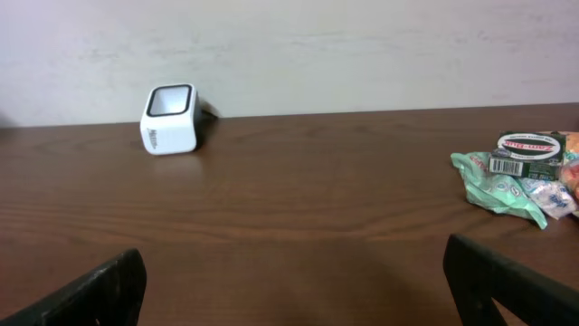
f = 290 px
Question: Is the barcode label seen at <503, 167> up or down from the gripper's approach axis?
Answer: down

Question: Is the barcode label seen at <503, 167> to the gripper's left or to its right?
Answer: right

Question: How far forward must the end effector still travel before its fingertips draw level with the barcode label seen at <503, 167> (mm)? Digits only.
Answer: 233

